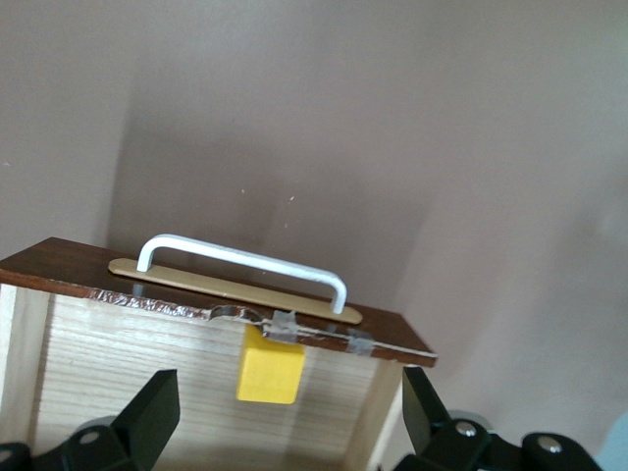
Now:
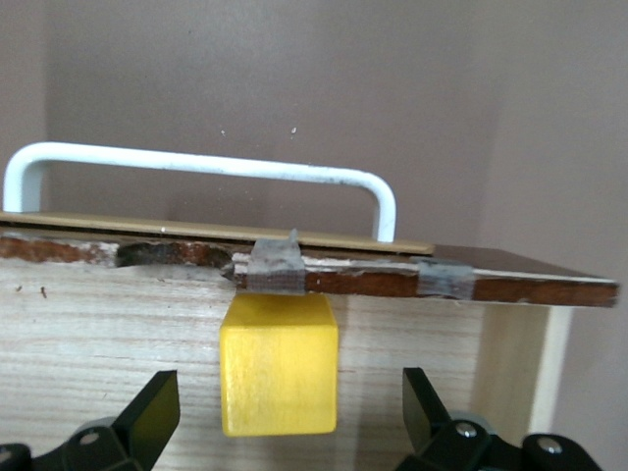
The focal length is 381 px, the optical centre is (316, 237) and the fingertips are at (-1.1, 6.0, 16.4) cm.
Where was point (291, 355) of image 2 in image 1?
[279, 365]
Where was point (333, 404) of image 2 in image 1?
[294, 391]
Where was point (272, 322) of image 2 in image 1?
[272, 348]
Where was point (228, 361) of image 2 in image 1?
[246, 364]
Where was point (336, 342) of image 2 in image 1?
[302, 362]
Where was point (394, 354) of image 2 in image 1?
[330, 363]
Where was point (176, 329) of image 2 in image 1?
[208, 333]
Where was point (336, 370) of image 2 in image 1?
[299, 375]
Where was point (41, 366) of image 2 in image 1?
[124, 344]
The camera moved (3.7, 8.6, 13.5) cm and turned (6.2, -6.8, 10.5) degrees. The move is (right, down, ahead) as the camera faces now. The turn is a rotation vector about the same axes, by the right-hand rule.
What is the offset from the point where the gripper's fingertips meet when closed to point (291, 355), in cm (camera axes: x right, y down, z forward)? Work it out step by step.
In image 1: (279, 365)
Lens distortion: small
Corrected for the turn = (279, 365) rotated by (-6.2, 6.8, -10.5) degrees = (352, 413)
Disparity in x = 352 - 291 = 61 px
Pixels from centre = 352 - 316 = 36 px
Depth = (focal length * move right - pixels from centre * move ahead) / disparity = (381 * 3.7 - 36 * 13.5) / 61 = (1409.7 - 486) / 61 = 923.7 / 61 = 15.1 cm
Right of the camera = (x - centre x) * depth / focal length = (291 - 316) * 15.1 / 381 = -1.0 cm
Down from the camera = (y - centre y) * depth / focal length = (355 - 237) * 15.1 / 381 = 4.7 cm
From the fingertips = (right, down, depth) - fingertips = (-1.0, 4.7, 15.1) - (-1.1, 6.0, 16.4) = (0.1, -1.3, -1.3) cm
Between the fingers? maybe
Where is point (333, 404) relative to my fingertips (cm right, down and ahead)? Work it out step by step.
In image 1: (294, 391)
Lens distortion: small
Corrected for the turn = (294, 391) rotated by (-6.2, 6.8, -10.5) degrees = (373, 439)
Disparity in x = 373 - 333 = 40 px
Pixels from centre = 373 - 316 = 57 px
Depth = (focal length * move right - pixels from centre * move ahead) / disparity = (381 * 3.7 - 57 * 13.5) / 40 = (1409.7 - 769.5) / 40 = 640.2 / 40 = 16.0 cm
Right of the camera = (x - centre x) * depth / focal length = (333 - 316) * 16.0 / 381 = 0.7 cm
Down from the camera = (y - centre y) * depth / focal length = (404 - 237) * 16.0 / 381 = 7.0 cm
From the fingertips = (right, down, depth) - fingertips = (0.7, 7.0, 16.0) - (-1.1, 6.0, 16.4) = (1.8, 1.0, -0.4) cm
Between the fingers? maybe
